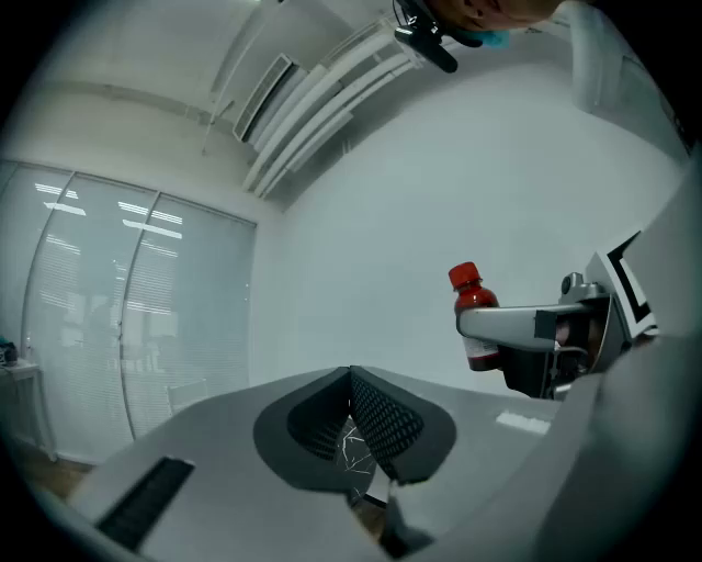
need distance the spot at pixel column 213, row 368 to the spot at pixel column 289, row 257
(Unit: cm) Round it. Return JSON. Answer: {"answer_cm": 125}
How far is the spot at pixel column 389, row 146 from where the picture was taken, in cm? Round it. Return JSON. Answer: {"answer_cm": 98}
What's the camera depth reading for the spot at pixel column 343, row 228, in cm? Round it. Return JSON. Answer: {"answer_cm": 112}
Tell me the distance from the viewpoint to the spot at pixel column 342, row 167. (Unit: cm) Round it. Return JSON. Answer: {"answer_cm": 133}
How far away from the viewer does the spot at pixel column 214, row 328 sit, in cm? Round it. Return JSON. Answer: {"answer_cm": 120}
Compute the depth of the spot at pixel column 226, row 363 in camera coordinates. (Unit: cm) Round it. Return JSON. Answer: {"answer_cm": 118}
